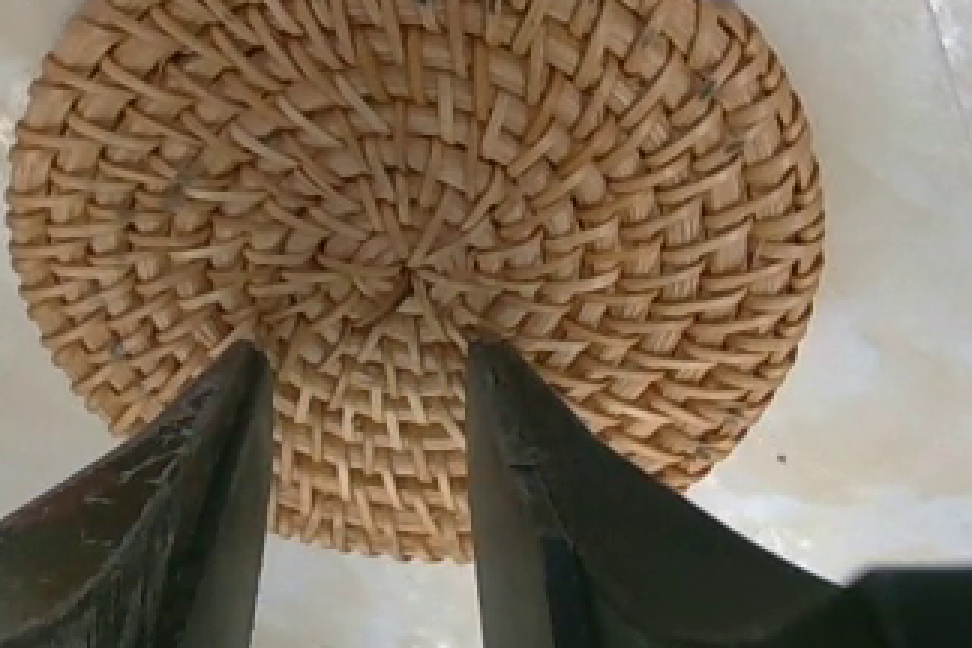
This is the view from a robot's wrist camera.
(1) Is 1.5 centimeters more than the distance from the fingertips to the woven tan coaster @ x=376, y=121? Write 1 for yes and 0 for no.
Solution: 0
